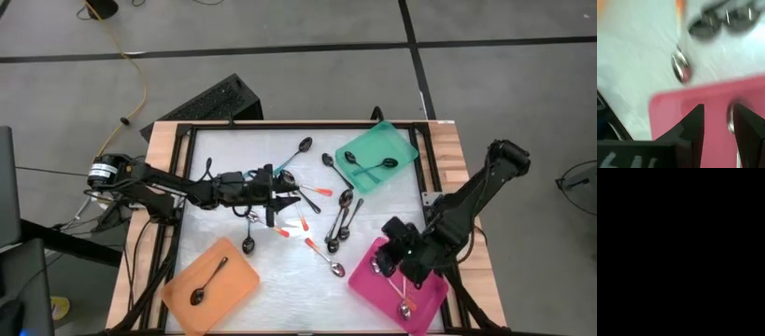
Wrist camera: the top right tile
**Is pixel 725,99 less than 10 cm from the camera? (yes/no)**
no

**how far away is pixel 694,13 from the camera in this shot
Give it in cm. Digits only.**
26.7

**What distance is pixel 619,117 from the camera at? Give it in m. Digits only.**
0.371

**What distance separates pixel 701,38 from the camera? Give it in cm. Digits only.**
25.8

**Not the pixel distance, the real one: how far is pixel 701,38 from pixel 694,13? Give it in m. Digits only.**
0.047

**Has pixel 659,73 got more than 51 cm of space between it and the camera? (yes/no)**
no

